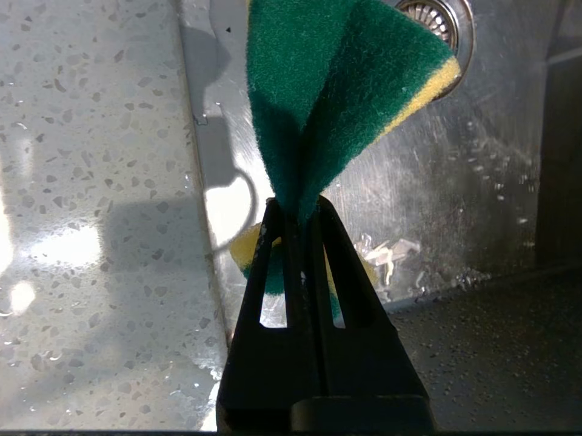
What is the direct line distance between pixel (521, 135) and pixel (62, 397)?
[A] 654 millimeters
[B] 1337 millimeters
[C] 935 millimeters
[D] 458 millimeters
D
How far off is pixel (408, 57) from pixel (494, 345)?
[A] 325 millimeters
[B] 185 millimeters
A
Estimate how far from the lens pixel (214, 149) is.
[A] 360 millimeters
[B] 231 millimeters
A
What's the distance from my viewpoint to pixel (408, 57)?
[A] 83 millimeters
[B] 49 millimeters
A
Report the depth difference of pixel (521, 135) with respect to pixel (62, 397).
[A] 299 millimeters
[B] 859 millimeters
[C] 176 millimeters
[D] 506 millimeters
A
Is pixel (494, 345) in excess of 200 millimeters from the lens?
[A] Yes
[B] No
A
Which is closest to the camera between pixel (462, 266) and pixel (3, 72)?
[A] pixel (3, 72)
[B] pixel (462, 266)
A
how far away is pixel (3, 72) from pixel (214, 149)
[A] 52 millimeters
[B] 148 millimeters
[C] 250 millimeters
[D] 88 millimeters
C
